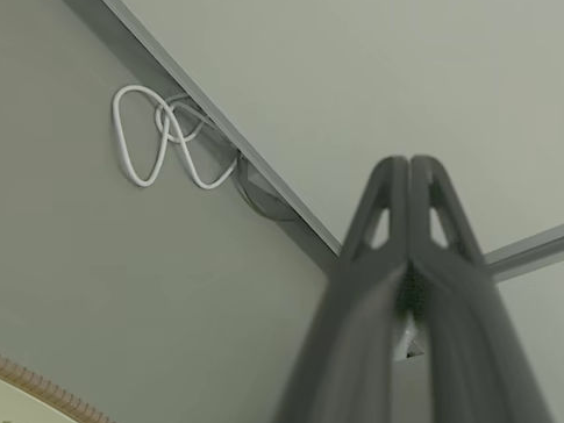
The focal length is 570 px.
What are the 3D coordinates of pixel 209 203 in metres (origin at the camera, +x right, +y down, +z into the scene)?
(-0.098, -0.013, 0.876)

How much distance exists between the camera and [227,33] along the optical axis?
756 mm

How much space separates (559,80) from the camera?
0.673 m

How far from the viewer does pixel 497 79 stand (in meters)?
0.697

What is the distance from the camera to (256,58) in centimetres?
77.0

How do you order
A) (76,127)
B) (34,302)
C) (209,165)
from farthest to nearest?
(209,165) → (76,127) → (34,302)

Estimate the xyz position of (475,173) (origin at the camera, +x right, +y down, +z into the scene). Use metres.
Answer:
(0.282, -0.052, 0.804)

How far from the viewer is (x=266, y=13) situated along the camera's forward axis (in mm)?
723

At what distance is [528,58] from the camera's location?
666 millimetres

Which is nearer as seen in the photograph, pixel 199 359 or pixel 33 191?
pixel 33 191

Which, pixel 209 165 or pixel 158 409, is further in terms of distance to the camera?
pixel 209 165

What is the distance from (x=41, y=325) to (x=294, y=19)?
434 millimetres

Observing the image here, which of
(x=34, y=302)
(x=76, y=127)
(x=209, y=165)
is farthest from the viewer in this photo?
(x=209, y=165)

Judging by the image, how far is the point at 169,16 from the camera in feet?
2.501

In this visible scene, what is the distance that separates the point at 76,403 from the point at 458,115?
21.43 inches

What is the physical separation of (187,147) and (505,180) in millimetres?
470

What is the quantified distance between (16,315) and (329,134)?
0.422 metres

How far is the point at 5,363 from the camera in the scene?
0.436 metres

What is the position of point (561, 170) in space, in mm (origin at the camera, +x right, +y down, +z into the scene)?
(401, -54, 761)

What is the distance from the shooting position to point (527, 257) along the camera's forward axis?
89.9 centimetres

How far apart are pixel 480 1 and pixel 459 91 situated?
0.421ft

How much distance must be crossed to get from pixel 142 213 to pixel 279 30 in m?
0.289

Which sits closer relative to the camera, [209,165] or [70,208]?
[70,208]
